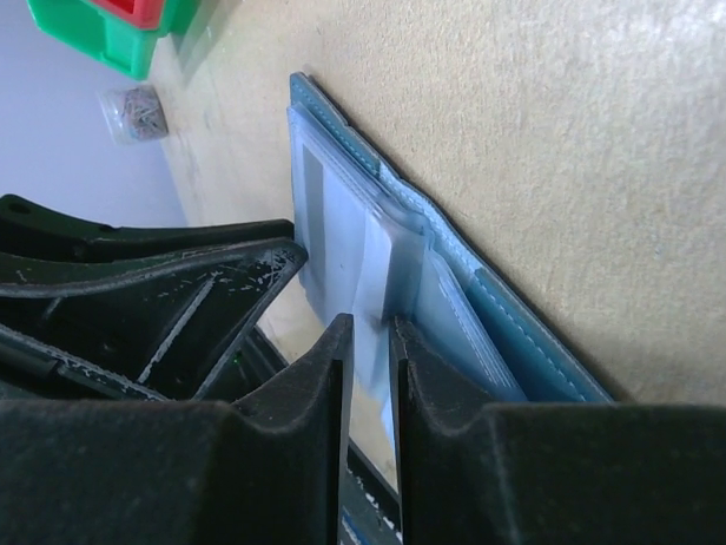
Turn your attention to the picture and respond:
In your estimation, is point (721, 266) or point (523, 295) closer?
point (721, 266)

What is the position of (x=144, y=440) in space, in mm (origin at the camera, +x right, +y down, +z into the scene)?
(-16, 12, 33)

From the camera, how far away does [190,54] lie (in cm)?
30.4

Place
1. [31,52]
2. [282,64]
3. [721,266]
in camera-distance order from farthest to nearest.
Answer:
[31,52] > [282,64] > [721,266]

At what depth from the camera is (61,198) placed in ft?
1.970

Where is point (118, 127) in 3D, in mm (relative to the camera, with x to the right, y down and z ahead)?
(-258, -152, 491)

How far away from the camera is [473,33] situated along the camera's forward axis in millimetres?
89

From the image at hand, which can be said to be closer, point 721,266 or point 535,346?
point 721,266

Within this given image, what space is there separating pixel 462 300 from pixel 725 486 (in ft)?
0.271

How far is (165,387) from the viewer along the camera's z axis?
181 mm

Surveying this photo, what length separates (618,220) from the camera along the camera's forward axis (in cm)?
7.5

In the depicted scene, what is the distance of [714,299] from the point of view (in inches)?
2.57

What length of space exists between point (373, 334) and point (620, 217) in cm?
9.3

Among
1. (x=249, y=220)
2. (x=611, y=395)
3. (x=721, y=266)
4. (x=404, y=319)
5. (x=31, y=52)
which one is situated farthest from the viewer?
(x=31, y=52)

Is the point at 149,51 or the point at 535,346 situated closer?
the point at 535,346

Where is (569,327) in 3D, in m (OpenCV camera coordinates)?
(0.042, 0.011, 0.092)

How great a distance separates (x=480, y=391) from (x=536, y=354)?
2.0 cm

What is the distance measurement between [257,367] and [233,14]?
12.27 inches

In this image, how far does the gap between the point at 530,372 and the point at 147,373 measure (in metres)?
0.142

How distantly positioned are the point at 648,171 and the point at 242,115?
21.7 cm

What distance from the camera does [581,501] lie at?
0.097 feet

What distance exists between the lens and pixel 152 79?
19.67 inches

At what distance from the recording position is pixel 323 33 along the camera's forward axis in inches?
5.53
